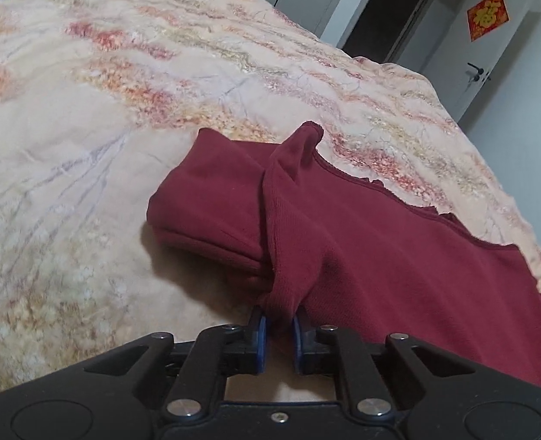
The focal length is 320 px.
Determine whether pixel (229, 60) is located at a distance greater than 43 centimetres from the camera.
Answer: Yes
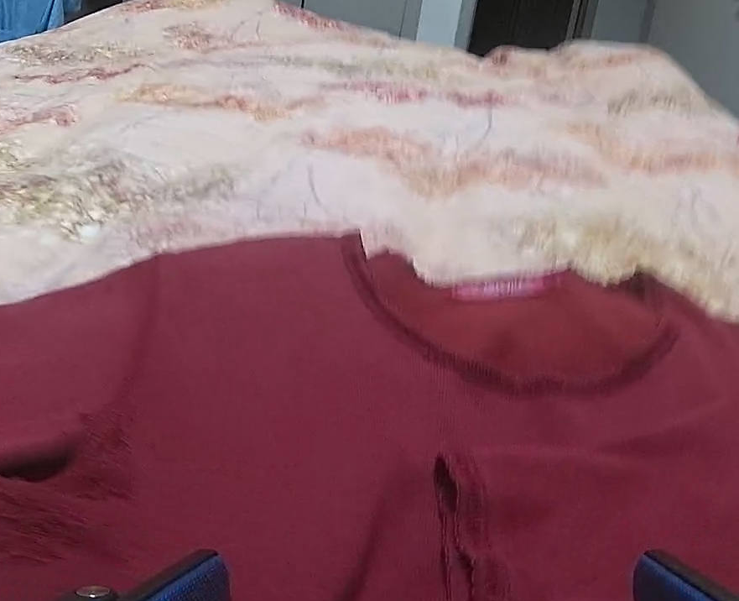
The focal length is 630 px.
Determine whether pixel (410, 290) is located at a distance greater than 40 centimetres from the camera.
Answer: No
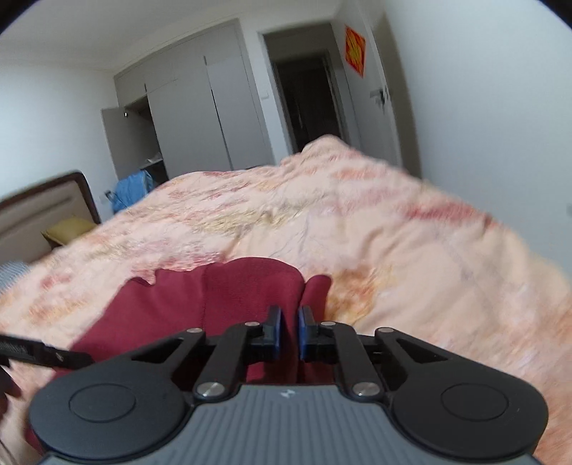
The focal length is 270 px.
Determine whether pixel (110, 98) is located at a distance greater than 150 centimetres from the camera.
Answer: Yes
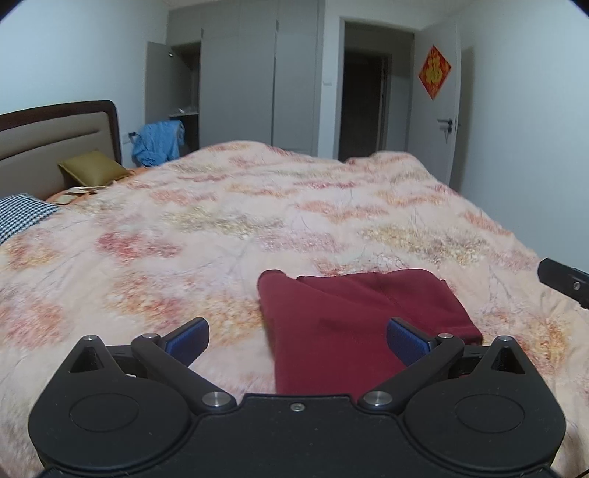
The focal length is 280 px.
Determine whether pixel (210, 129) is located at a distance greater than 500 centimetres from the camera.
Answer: No
